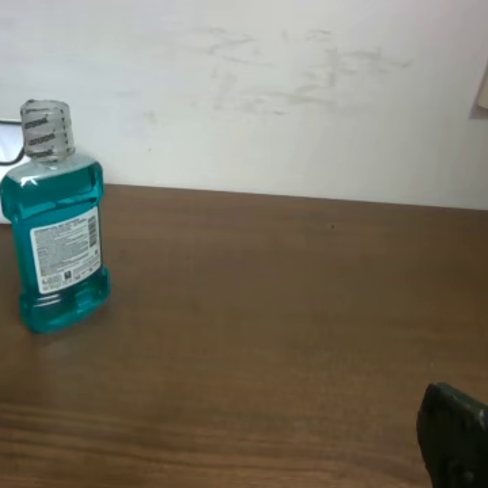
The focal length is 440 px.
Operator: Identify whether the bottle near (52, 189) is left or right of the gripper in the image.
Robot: left
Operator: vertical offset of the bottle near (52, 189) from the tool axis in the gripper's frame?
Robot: 2.2 cm down
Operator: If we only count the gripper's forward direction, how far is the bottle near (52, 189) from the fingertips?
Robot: 22.0 cm
